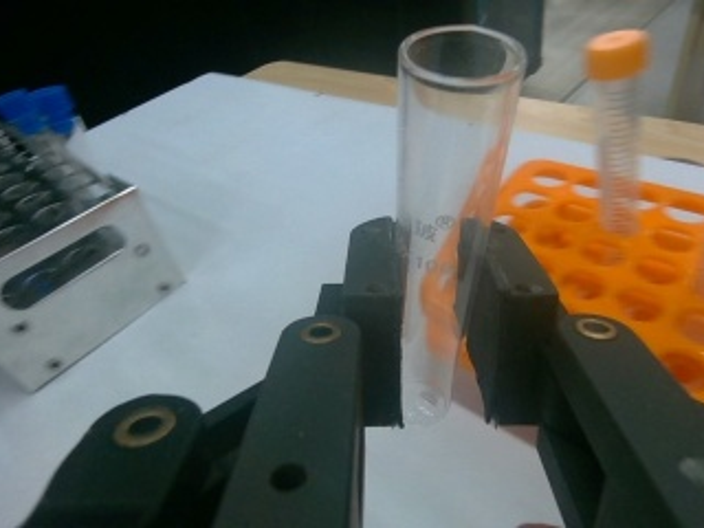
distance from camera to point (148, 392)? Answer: 25.8 cm.
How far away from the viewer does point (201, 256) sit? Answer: 34.0 cm.
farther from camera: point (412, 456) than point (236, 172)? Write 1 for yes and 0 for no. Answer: 0
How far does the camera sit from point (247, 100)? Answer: 54.0 cm.
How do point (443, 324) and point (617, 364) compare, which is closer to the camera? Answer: Point (617, 364).
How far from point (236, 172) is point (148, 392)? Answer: 21.8 cm.
